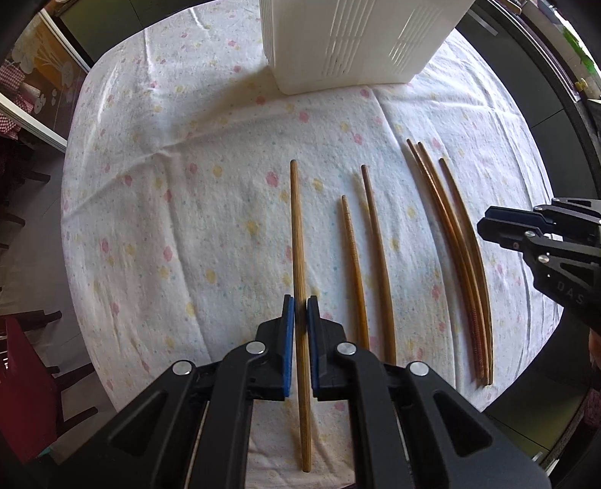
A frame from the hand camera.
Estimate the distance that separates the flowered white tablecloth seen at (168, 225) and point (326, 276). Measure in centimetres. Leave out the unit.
11.3
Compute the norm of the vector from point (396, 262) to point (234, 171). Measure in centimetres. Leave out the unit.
12.8
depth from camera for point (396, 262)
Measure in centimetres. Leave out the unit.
15.4
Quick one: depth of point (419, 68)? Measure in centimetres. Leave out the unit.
14.4
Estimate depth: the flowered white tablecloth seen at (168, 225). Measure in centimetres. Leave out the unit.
14.4
